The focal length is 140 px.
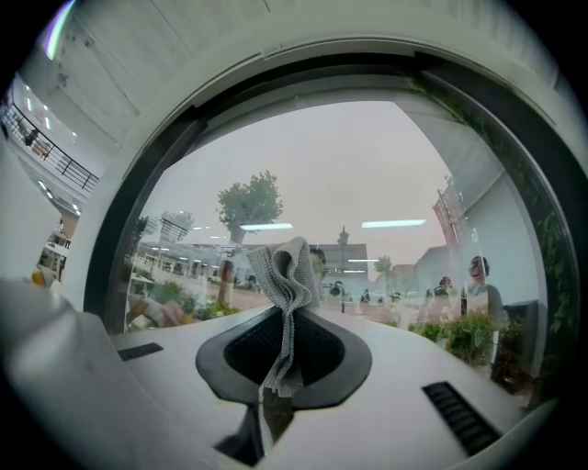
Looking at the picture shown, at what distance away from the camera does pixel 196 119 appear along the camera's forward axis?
78.2 cm

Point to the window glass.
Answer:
(350, 174)

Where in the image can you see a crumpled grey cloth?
(282, 271)

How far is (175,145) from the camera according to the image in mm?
688

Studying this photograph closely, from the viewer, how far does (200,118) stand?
31.74 inches
